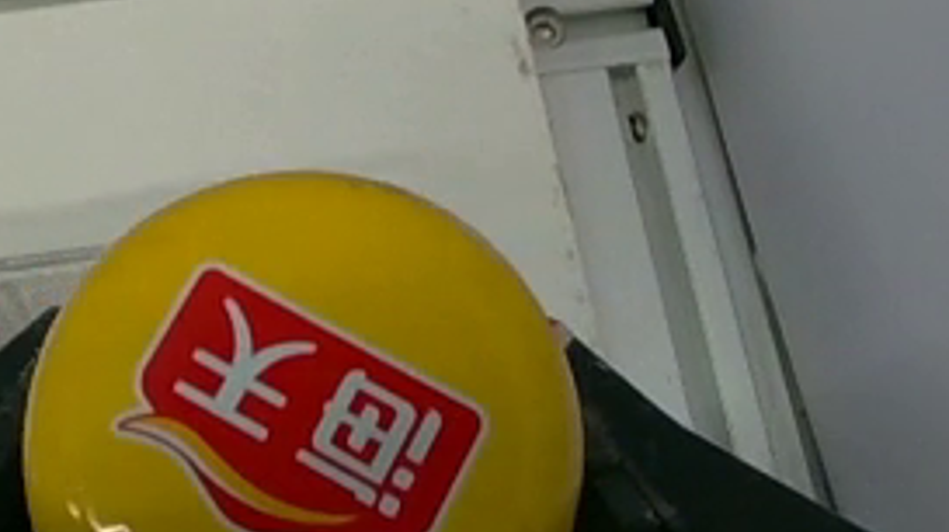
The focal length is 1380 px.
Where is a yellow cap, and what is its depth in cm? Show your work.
Position in the image: (304, 415)
Endpoints: (26, 452), (578, 452)
Apparent span = 578 - 26 = 552 px
Real span ≈ 3.7 cm
Distance from the camera = focal length × real span / apparent span = 1380 × 3.7 / 552 = 9.2 cm
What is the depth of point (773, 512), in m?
0.09
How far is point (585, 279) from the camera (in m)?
0.36
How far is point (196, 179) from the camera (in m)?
0.36
